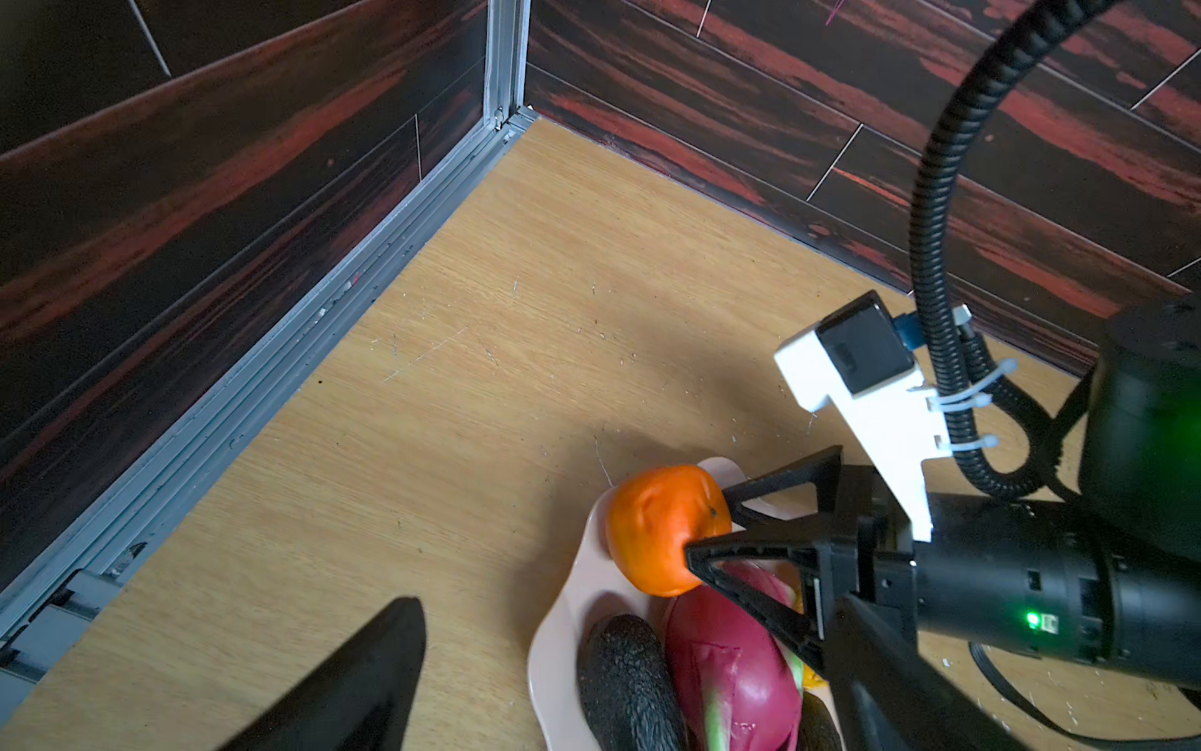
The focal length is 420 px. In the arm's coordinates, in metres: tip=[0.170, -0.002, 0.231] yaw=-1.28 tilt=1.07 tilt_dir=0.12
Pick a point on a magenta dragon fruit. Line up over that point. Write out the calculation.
Magenta dragon fruit: pixel (727, 664)
Going straight down, the gripper lands at: (503, 648)
Error right in the picture ≈ 0.111 m
Error up in the picture ≈ -0.009 m
Picture right, in the arm's axes = (cos(yaw), sin(yaw)) = (cos(-1.28), sin(-1.28)) = (0.287, -0.958)
Picture up, in the arm's axes = (-sin(yaw), cos(yaw)) = (0.958, 0.287)
Move = error right × picture right + error up × picture up = 0.111 × (0.287, -0.958) + (-0.009) × (0.958, 0.287) = (0.023, -0.109) m
New position = tip + move = (0.170, -0.002) + (0.023, -0.109) = (0.193, -0.111) m
Distance to move = √(0.023² + (-0.109)²) = 0.111 m
Lined up already (within 0.02 m)? 0.111 ≥ 0.02, so no
